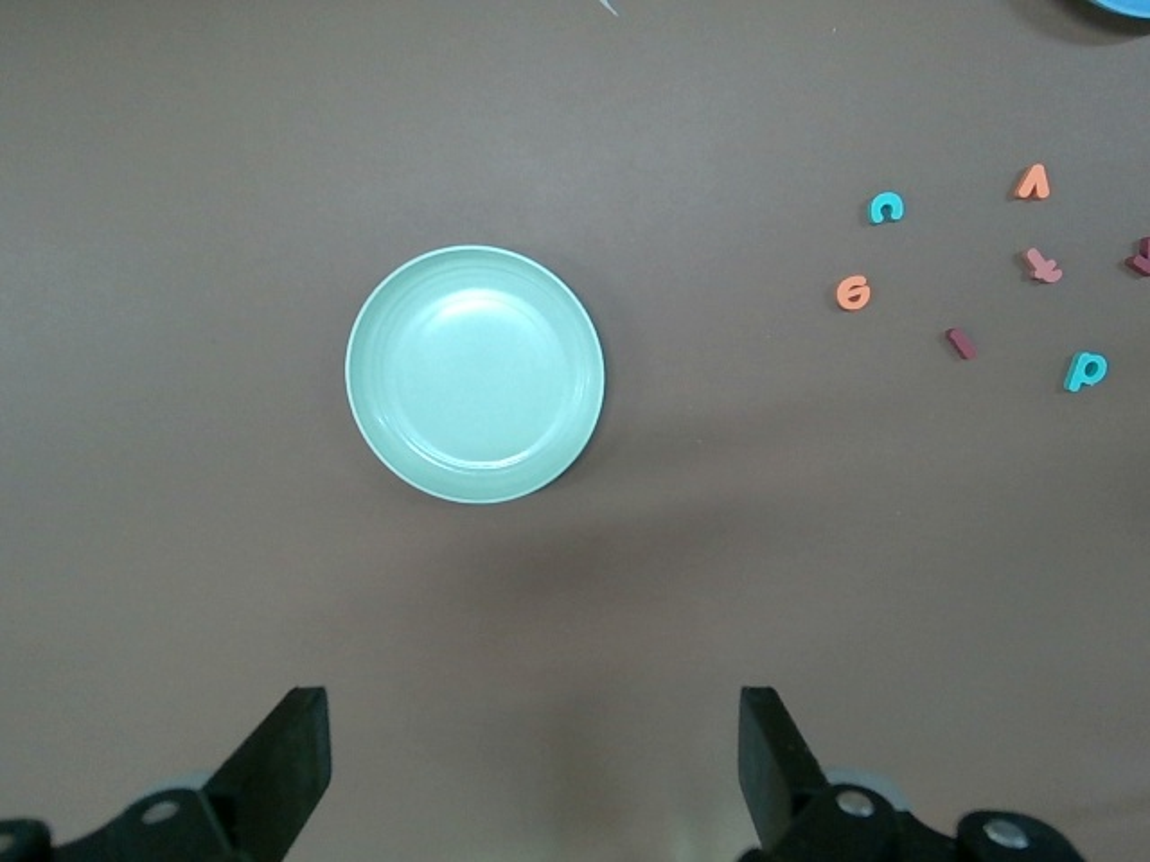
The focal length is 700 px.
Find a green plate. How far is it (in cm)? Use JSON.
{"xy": [473, 349], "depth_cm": 54.4}
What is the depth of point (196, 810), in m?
0.104
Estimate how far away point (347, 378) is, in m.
0.528
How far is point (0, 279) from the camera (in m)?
0.540
